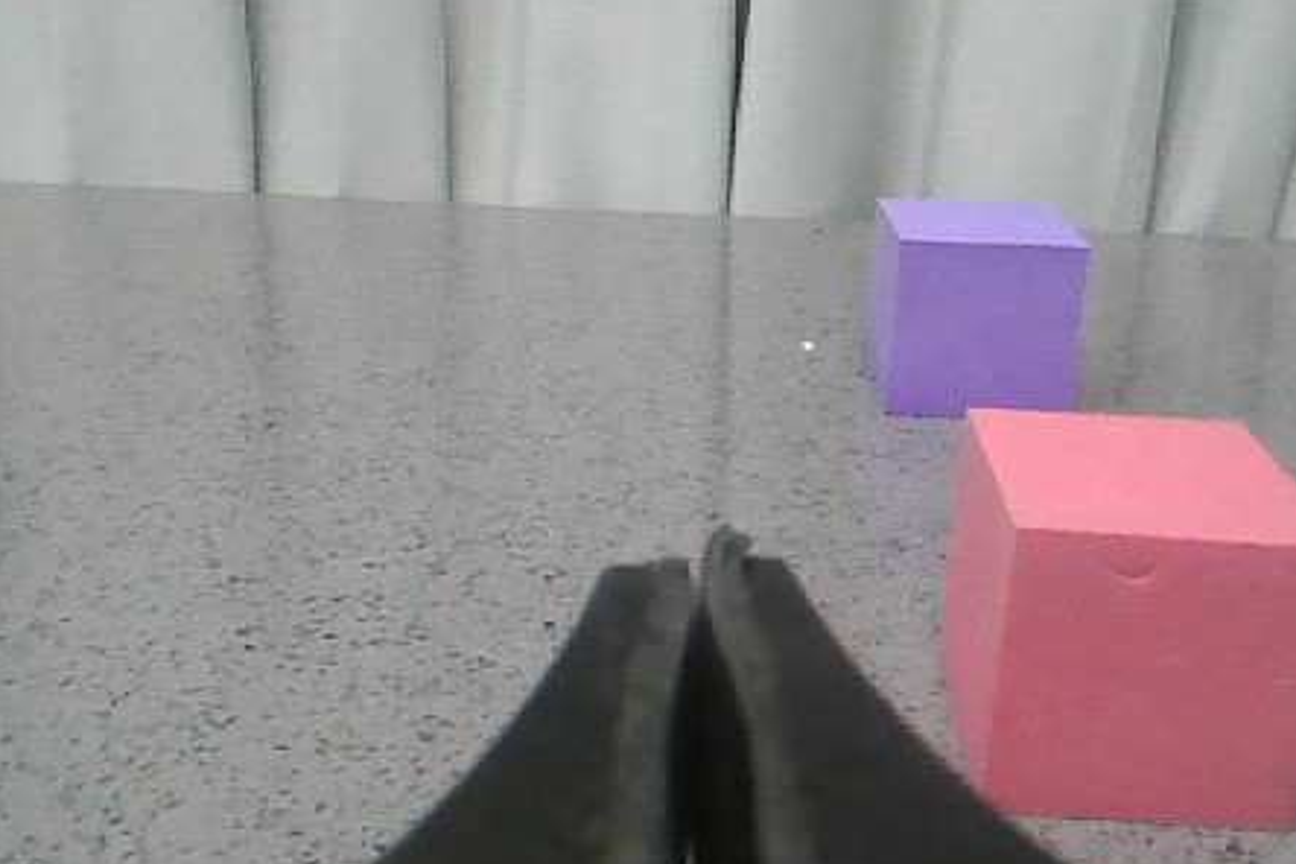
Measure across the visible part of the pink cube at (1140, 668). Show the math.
Physical size ≈ 8.1 cm
Edges: (1132, 819), (1155, 417)
Size in pixels = √((1155 - 1132)² + (819 - 417)²) = 403 px
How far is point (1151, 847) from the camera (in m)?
0.272
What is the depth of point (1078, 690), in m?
0.270
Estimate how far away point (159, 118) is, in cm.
68.7
